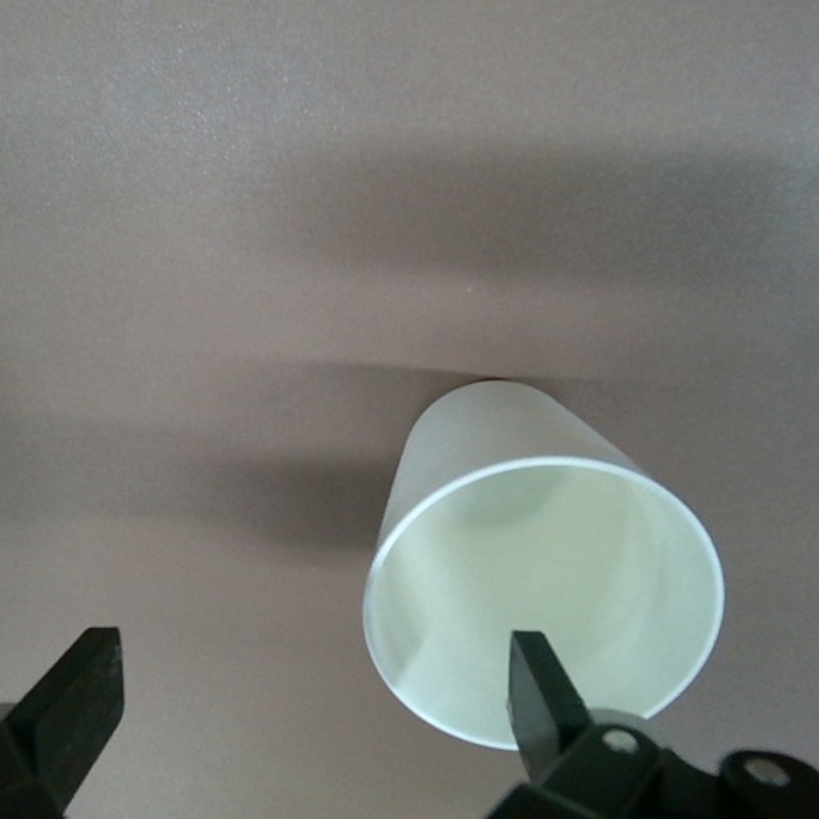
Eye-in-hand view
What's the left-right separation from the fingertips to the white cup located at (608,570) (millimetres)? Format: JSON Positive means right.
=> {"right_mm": 80}
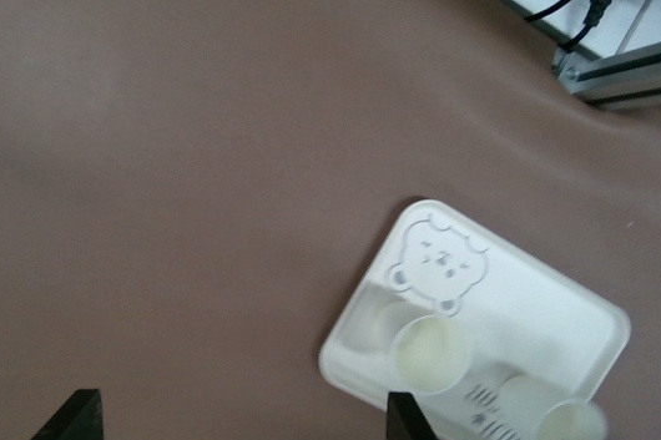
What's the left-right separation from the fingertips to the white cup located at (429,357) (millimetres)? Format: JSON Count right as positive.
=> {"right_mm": 165}
